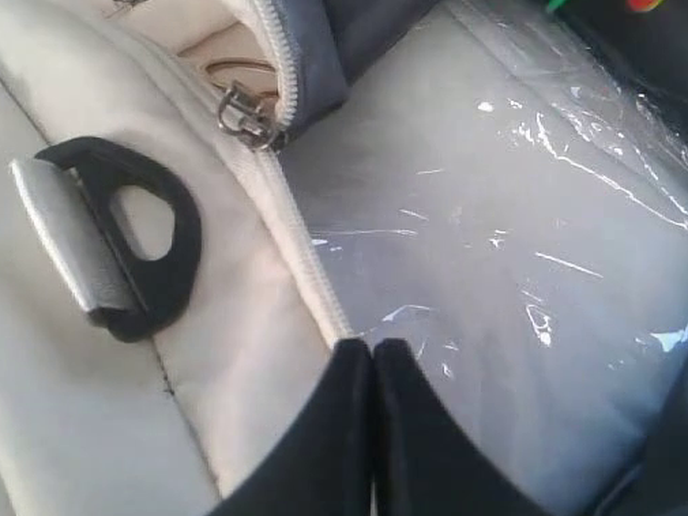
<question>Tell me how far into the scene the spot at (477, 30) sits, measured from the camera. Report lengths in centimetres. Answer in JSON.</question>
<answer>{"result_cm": 33.3}</answer>
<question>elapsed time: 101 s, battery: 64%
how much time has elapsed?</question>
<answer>101 seconds have elapsed.</answer>
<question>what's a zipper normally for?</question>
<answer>opening and closing fabric</answer>
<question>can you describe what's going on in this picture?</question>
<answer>it's a close-up of a cream fabric item, maybe a bag, lying partly open next to some shiny clear plastic. a black ring piece is attached to the fabric on the left, and dark gripper fingers poke in from the bottom. there's a bit of bright color in the top right corner.</answer>
